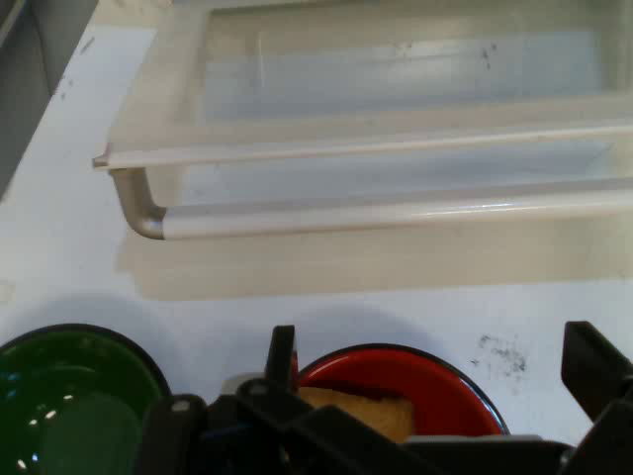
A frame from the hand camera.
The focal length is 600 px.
**Question:** Which object, the spot at <268, 259> or the spot at <352, 388>, has more distance to the camera?
**Answer:** The spot at <268, 259>.

**Question:** Which object, the spot at <459, 155> or the spot at <552, 386>, has more distance to the camera?
**Answer:** The spot at <459, 155>.

**Question:** Which object, the spot at <70, 383> or the spot at <325, 96>, has more distance to the camera?
**Answer:** The spot at <325, 96>.

